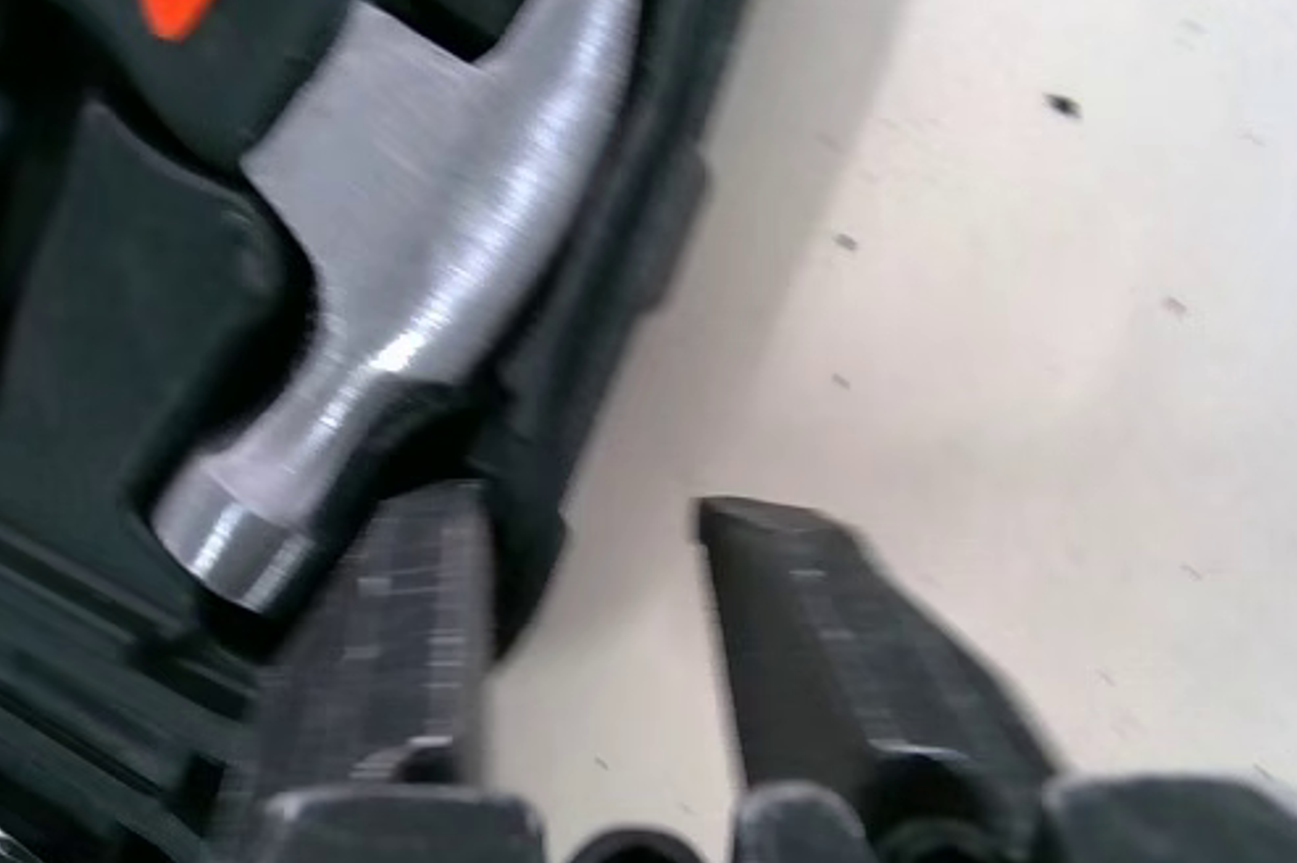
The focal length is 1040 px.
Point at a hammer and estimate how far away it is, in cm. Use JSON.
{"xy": [427, 174], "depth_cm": 10.4}
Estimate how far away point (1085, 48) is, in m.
0.117
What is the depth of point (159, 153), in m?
0.117
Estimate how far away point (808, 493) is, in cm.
12.6
